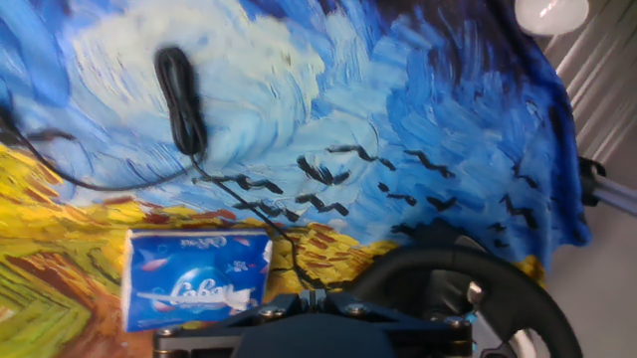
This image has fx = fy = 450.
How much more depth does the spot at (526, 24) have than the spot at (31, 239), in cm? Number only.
11.6
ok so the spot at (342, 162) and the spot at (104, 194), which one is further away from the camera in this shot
spot at (342, 162)
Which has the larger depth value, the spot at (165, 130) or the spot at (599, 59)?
spot at (599, 59)
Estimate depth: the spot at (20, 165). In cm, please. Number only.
35.8
